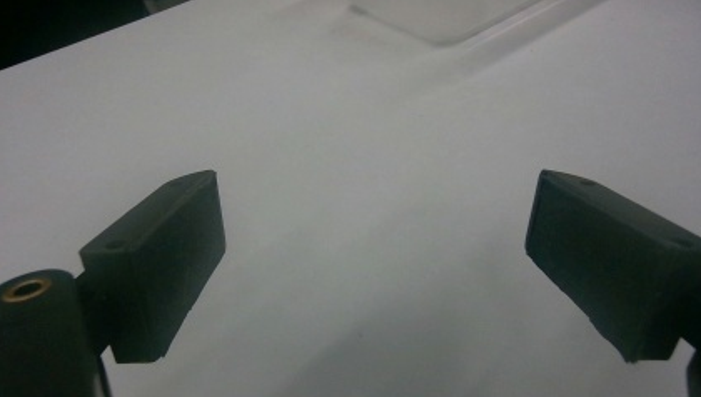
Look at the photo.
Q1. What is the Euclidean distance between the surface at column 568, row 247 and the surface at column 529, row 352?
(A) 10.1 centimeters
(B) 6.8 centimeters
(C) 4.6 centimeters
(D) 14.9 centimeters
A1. (C) 4.6 centimeters

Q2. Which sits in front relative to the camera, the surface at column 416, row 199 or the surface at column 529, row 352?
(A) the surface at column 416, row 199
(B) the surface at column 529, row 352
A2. (B) the surface at column 529, row 352

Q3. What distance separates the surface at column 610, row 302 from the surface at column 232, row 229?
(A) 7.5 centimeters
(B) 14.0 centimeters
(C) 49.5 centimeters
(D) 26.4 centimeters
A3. (B) 14.0 centimeters

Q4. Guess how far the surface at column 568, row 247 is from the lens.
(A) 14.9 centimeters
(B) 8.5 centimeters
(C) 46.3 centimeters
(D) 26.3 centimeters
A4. (B) 8.5 centimeters

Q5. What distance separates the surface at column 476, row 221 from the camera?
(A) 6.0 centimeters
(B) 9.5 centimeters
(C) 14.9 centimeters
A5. (C) 14.9 centimeters

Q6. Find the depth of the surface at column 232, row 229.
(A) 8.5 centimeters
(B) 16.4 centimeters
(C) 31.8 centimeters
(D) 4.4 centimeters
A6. (B) 16.4 centimeters

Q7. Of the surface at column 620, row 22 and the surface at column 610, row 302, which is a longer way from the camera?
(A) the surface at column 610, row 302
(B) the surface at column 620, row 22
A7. (B) the surface at column 620, row 22

